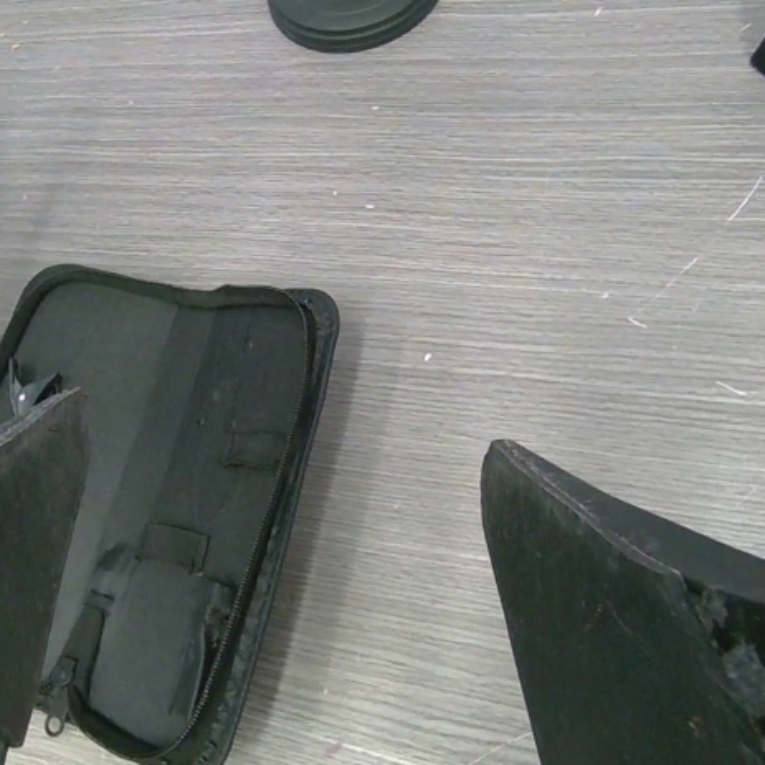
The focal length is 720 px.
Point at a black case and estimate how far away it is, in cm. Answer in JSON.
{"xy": [199, 367], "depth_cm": 36.2}
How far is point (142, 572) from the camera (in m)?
0.329
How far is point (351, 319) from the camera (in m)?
0.362
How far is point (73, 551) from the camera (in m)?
0.349
